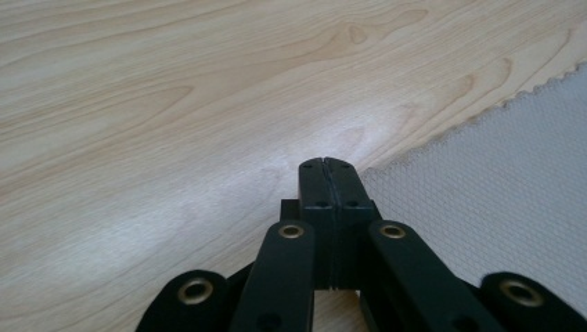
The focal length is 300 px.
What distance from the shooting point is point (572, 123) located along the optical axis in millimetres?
173

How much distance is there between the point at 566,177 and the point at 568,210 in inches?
0.77

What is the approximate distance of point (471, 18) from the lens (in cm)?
20.4

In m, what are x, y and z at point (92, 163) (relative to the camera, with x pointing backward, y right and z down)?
(-0.135, -0.091, -0.001)

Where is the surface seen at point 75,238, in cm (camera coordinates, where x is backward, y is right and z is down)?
(-12.1, -8.9, 2.9)

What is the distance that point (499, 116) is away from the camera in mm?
170

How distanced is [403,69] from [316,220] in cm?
13.4

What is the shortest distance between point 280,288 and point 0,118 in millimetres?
165

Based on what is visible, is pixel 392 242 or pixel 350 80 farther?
pixel 350 80

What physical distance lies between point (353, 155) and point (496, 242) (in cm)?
7.4

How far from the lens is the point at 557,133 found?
6.67 inches

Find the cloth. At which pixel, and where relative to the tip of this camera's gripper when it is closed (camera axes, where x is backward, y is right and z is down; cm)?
(499,192), offset (-3.6, 9.4, 0.6)

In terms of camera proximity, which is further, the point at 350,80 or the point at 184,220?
the point at 350,80

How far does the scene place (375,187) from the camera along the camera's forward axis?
0.445 ft

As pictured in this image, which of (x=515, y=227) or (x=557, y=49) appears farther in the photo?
(x=557, y=49)

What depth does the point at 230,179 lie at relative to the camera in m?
0.14

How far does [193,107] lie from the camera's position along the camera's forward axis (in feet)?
0.50

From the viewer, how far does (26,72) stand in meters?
0.15
